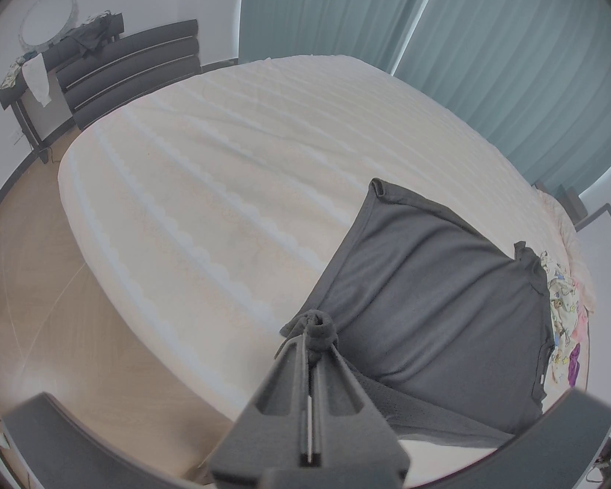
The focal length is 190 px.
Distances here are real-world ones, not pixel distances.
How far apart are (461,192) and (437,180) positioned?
0.273 feet

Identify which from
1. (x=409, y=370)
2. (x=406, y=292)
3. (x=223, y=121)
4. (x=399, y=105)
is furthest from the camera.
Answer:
(x=399, y=105)

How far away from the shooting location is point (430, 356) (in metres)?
0.178

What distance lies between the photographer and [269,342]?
6.50 inches

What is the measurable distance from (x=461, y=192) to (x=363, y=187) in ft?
0.944

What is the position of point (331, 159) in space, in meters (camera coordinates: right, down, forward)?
(0.043, -0.142, 0.303)

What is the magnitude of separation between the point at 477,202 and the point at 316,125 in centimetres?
43.2

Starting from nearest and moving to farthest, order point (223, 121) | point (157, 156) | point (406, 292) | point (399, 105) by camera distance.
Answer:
point (406, 292)
point (157, 156)
point (223, 121)
point (399, 105)

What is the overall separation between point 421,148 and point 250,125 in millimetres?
412

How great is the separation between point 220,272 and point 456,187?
0.511 m

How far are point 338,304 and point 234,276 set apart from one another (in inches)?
4.27

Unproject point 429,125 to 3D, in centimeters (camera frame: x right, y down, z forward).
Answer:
(43.2, -41.7, 52.7)

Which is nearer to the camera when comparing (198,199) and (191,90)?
(198,199)

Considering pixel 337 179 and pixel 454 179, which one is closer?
pixel 337 179

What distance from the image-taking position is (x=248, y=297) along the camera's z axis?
0.180 metres

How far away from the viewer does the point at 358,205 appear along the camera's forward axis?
0.877ft

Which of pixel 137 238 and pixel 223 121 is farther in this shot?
pixel 223 121

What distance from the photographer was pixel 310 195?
25.6 cm

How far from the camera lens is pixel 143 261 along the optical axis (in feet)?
0.558

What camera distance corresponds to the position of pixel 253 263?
0.646 feet

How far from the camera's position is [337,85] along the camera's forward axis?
51.3 centimetres

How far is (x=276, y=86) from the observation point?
41.8 cm

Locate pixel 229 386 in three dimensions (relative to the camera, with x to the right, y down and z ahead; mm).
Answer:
(-69, 128, 142)
